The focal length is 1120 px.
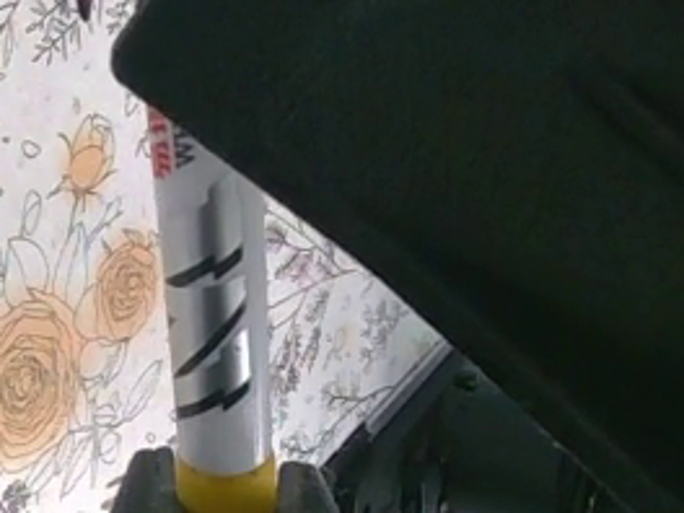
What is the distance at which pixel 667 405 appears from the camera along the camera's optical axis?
98 millimetres

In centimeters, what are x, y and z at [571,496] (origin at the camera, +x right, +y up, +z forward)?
(9.4, -10.0, 46.3)

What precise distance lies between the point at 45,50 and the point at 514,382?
182 mm

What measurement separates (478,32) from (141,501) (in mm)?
61

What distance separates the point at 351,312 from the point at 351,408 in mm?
40

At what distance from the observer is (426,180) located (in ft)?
0.300

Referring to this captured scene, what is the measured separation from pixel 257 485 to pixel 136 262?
185 mm

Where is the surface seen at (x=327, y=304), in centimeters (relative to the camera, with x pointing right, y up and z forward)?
(-0.6, -1.8, 39.9)

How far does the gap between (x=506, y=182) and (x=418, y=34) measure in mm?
14

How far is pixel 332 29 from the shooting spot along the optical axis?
0.284 ft

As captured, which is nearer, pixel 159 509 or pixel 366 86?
pixel 366 86

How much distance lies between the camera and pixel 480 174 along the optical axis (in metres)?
0.091

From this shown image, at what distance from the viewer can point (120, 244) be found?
28.5 centimetres

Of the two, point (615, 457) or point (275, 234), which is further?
point (275, 234)

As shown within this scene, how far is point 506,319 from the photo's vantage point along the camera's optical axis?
0.096 m

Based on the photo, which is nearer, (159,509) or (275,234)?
(159,509)

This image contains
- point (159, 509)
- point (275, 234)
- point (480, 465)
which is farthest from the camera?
point (480, 465)

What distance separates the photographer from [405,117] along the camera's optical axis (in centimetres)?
8.9

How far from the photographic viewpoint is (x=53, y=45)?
0.822 feet

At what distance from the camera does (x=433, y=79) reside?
8.8 centimetres

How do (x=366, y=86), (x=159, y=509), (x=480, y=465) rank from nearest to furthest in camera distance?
(x=366, y=86)
(x=159, y=509)
(x=480, y=465)

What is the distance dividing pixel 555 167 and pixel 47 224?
187 millimetres

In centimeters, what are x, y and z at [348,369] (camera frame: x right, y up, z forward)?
(0.2, -4.3, 42.6)
